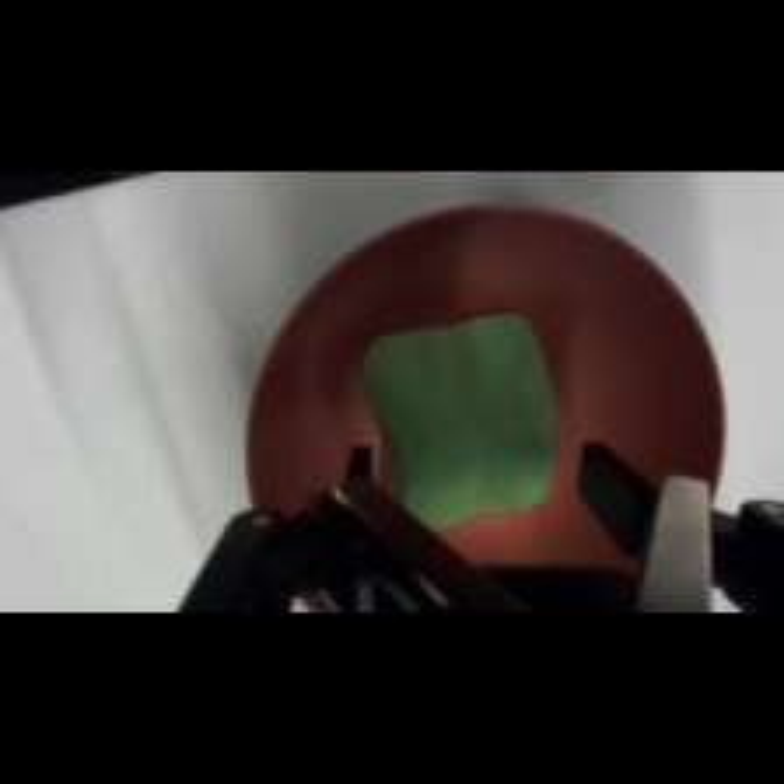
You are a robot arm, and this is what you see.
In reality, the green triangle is 3.0 inches wide.
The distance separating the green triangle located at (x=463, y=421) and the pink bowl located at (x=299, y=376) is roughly 2.8 inches.
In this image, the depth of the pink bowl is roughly 6.4 inches.
